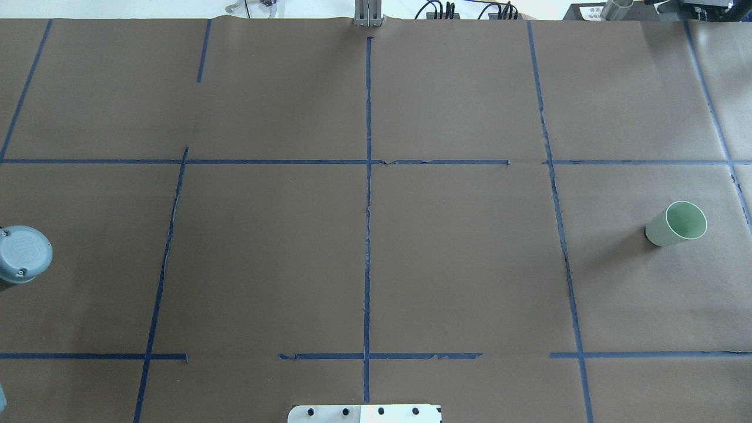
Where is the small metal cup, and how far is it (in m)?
(613, 10), 1.075 m
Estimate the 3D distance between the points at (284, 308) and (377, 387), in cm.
22.9
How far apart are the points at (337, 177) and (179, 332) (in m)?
0.432
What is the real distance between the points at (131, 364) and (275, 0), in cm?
100.9
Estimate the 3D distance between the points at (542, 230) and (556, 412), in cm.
34.4
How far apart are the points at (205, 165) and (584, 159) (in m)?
0.834
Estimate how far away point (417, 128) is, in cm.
93.1
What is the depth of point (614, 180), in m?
0.890
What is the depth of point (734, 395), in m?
0.739
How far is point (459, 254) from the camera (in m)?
0.826
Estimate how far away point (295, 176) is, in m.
0.888
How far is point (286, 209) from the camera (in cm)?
85.9
